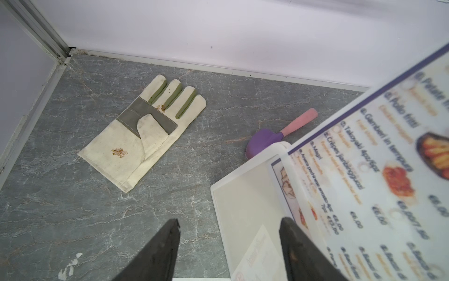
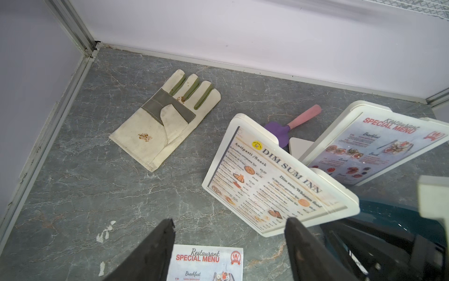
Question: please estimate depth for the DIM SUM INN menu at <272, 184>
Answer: 21.1 cm, roughly.

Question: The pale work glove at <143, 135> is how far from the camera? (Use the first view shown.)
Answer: Its depth is about 34.1 cm.

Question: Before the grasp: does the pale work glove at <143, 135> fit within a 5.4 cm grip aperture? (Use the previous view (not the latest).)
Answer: no

